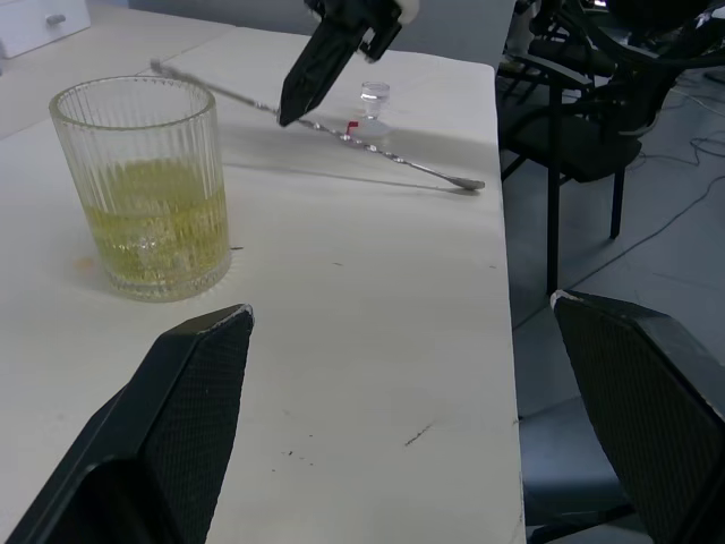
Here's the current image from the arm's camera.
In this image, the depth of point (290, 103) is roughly 30.8 centimetres.
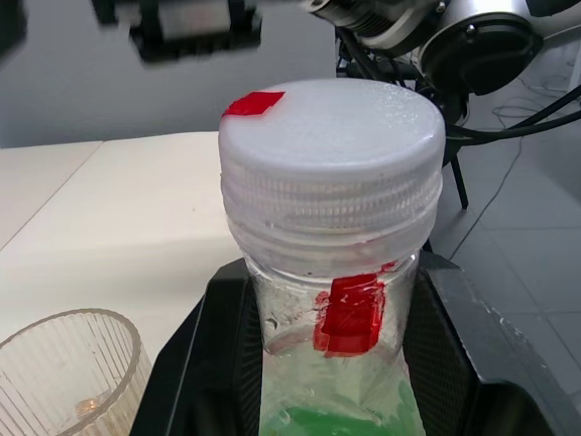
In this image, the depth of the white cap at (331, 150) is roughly 5.8 centimetres.
